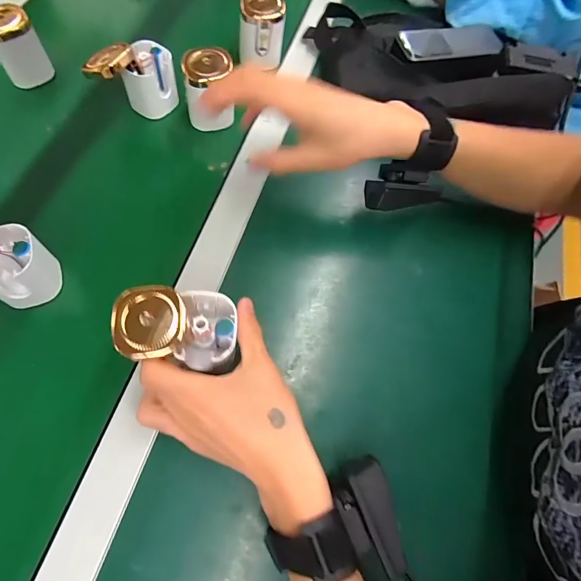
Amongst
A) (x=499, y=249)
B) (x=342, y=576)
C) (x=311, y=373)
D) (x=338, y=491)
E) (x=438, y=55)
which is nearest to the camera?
(x=342, y=576)

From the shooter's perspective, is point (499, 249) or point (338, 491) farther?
point (499, 249)

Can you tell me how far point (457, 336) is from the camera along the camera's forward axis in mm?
378

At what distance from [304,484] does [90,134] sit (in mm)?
454

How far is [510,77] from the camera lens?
1.407ft

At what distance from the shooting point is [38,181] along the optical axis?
0.426m

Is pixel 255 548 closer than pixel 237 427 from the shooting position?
No

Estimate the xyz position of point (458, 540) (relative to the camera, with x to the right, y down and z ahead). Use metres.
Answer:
(0.127, 0.193, 0.319)

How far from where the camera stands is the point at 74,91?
1.596 feet

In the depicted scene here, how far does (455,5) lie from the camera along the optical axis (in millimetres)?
510

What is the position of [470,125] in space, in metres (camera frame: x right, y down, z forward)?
(0.162, -0.154, 0.355)

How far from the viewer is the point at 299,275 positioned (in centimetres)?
37.7

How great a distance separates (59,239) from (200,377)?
345 mm

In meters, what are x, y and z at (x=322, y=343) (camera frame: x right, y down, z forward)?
(0.027, 0.049, 0.355)

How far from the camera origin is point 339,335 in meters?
0.360

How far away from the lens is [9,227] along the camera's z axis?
0.949ft

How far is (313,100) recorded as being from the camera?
0.294 m

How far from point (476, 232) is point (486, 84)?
17.5 centimetres

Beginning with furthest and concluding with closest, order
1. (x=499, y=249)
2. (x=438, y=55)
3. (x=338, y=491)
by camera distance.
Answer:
(x=438, y=55) → (x=499, y=249) → (x=338, y=491)

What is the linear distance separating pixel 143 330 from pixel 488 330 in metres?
0.320

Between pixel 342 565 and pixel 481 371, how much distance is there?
0.217 metres

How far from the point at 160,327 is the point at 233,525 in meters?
0.166
